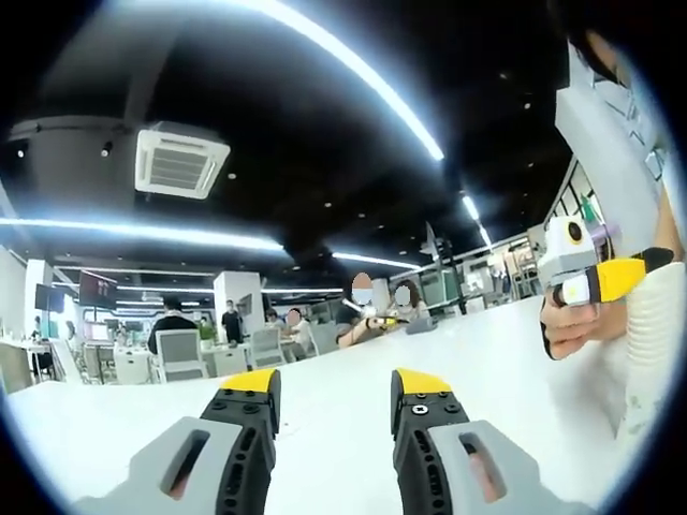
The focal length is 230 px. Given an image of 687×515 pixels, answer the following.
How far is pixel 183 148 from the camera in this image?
5.011 ft

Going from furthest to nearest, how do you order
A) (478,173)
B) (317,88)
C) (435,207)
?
(435,207) → (478,173) → (317,88)

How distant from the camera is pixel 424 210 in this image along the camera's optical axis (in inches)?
157.86

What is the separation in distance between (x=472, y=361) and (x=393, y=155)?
2705 mm

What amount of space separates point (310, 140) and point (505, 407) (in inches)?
102.11

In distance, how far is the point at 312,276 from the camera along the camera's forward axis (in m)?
5.816

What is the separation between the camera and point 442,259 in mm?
1896

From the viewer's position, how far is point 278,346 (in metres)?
2.822

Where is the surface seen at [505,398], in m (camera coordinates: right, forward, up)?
(0.235, 0.220, -0.188)

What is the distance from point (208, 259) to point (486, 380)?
5.444m

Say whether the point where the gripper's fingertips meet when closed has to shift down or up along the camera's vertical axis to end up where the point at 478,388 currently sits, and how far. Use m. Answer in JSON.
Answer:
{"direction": "down", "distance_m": 0.154}

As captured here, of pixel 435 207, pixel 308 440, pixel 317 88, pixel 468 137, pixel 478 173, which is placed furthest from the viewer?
pixel 435 207

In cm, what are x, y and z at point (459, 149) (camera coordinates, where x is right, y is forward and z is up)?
(161.2, 247.4, 159.5)

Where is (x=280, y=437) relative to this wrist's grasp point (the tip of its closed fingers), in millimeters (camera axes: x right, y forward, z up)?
(-88, 138, -204)

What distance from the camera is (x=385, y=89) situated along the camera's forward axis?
1.419 m

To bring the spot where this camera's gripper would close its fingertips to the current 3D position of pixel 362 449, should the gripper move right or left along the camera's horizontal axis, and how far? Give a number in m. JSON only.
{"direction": "right", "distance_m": 0.029}

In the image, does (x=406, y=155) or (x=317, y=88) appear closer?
(x=317, y=88)

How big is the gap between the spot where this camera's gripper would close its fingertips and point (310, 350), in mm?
3205

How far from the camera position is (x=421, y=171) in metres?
2.906

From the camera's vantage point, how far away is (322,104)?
176.0 cm

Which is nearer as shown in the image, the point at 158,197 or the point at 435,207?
the point at 158,197

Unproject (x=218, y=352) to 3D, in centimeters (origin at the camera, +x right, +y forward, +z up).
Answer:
(-150.0, 235.9, -104.2)

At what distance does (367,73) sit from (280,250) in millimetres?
3991

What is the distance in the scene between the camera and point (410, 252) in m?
5.781

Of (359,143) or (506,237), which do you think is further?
(506,237)

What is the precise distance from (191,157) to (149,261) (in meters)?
3.978

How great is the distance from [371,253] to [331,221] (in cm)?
203.7
